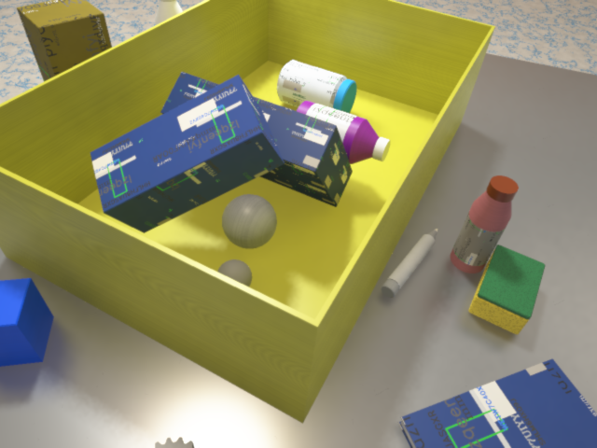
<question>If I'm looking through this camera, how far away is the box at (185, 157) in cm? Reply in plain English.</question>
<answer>Estimated at 45.0 centimetres.</answer>
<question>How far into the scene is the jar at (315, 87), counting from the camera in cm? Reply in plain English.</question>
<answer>Maybe 74.9 centimetres.</answer>
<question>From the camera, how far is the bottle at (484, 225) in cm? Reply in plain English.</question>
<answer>Estimated at 51.7 centimetres.</answer>
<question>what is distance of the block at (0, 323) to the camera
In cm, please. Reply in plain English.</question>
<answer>It's roughly 41.6 centimetres from the lens.</answer>
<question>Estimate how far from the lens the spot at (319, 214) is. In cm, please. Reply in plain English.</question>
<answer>Looks like 62.9 centimetres.</answer>
